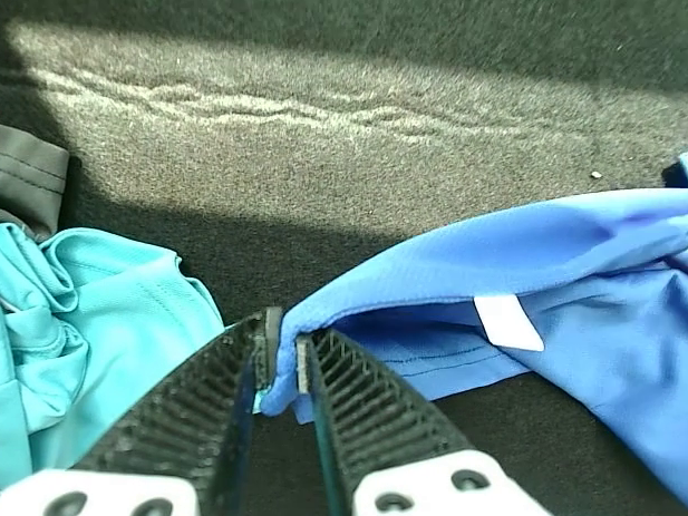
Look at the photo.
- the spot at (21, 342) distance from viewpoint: 20.6cm
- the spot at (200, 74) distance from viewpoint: 20.4cm
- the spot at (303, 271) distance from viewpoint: 22.9cm
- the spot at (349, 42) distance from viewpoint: 20.4cm
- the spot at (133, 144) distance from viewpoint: 21.0cm
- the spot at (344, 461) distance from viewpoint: 8.5cm
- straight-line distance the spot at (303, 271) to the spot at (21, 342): 12.0cm
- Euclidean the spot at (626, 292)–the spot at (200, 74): 19.5cm
